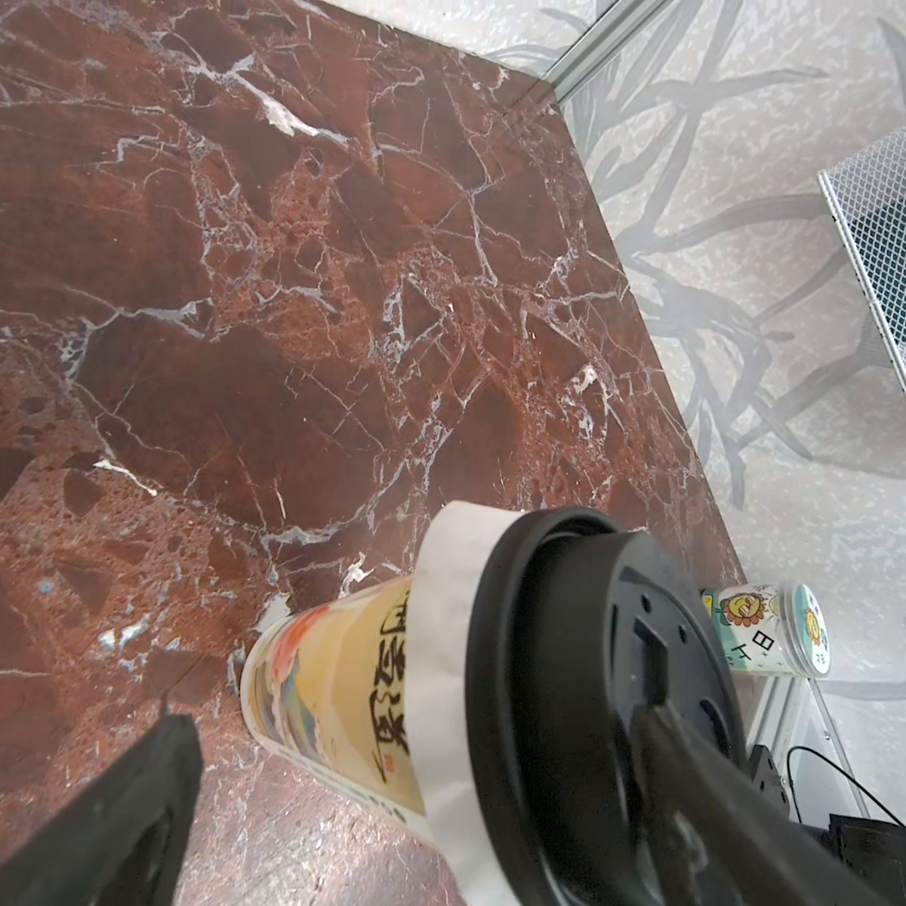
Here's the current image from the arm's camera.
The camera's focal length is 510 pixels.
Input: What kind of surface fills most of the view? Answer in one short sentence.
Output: It is a reddish-brown, marble-patterned surface with pale veins.
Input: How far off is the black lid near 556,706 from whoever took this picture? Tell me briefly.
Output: Roughly 8.9 cm from the viewpoint.
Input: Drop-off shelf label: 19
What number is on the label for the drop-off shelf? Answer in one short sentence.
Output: The drop-off shelf label is 19.
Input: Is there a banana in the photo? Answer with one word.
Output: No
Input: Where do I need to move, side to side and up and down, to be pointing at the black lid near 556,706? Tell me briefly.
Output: Slide 2.5 cm to the right and 1.1 cm up.
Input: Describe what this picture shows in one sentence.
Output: A gripper's dark fingers are around a paper cup with a black lid on a reddish-brown marbled surface, with a small decorated can and a patterned grey wall in the background.
